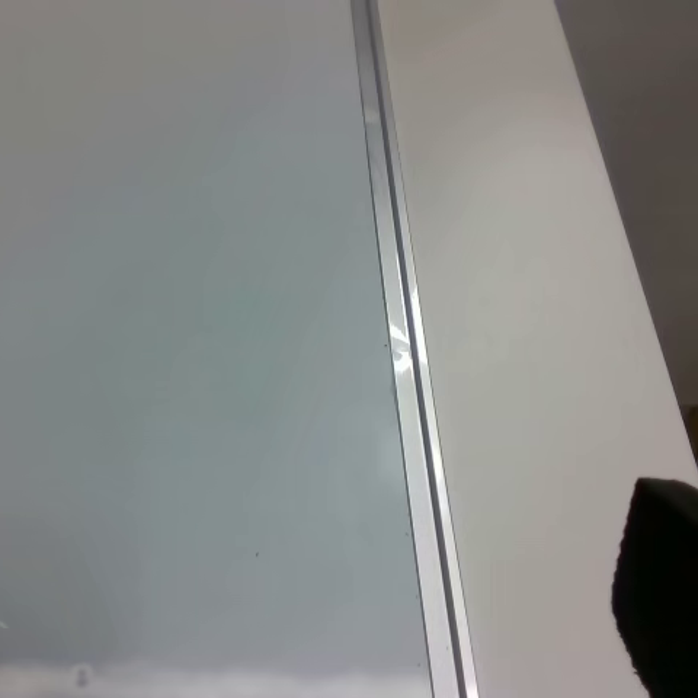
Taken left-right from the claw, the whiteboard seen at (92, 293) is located 7.4 centimetres to the left.
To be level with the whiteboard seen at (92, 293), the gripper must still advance 32.3 centimetres.
